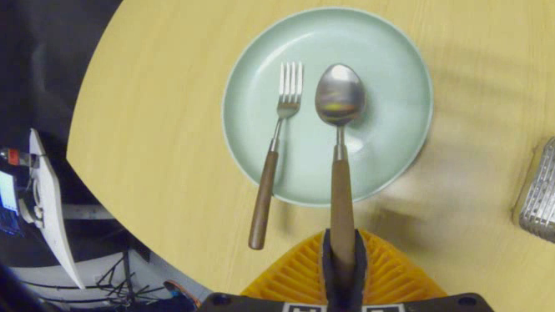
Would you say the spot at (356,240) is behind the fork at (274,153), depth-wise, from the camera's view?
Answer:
nope
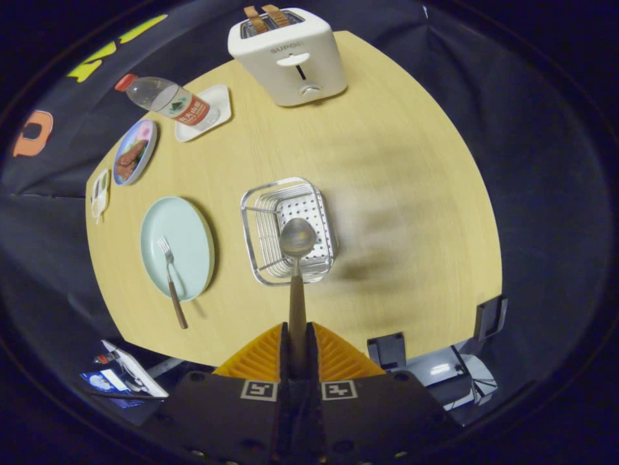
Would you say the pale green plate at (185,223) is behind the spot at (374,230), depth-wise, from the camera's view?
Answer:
yep
